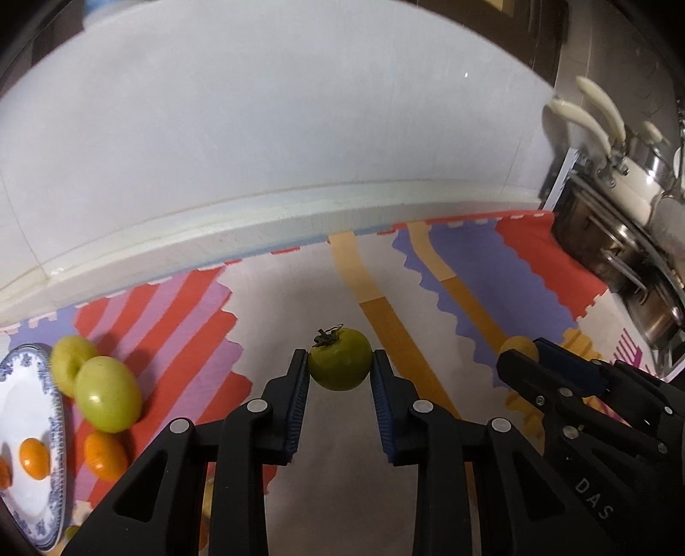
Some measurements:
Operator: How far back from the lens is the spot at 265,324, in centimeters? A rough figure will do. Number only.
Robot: 19
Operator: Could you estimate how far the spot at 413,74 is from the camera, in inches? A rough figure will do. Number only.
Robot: 6
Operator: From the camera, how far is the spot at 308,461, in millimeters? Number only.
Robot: 129
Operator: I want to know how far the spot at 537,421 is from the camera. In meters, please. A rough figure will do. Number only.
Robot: 0.14
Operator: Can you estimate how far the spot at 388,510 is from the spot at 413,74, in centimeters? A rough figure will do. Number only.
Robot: 32
